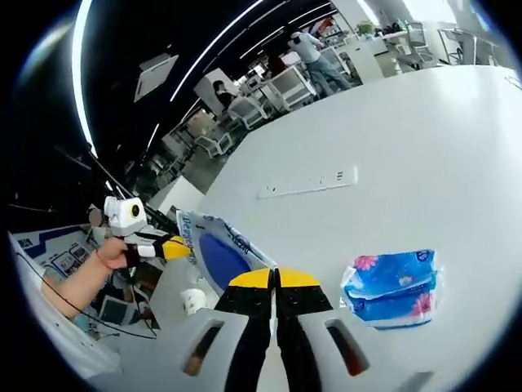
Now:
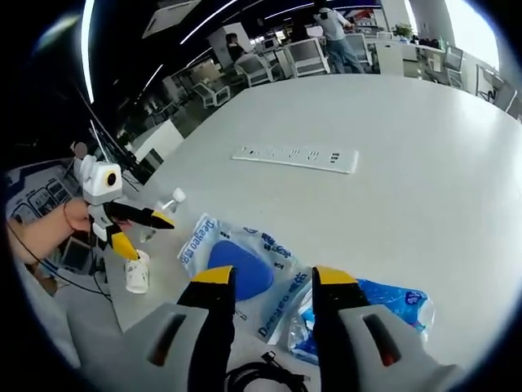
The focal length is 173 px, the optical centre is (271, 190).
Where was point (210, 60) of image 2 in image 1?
[202, 110]
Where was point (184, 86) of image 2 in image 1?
[184, 141]
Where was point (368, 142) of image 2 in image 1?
[362, 154]
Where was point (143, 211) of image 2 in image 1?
moved
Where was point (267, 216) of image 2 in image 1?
[301, 234]
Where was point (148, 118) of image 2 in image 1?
[157, 177]
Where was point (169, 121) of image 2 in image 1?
[182, 177]
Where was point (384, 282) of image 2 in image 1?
[400, 251]
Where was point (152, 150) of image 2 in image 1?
[173, 207]
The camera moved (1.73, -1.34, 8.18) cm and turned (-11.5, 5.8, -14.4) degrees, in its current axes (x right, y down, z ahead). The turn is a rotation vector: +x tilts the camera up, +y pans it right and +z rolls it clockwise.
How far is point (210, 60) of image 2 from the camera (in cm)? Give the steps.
In image 1: (202, 110)
Lens distortion: too large to triangulate
Depth by eye: about 387.6 cm
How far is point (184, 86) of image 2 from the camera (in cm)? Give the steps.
In image 1: (184, 141)
Lens distortion: too large to triangulate
Depth by eye: about 410.2 cm
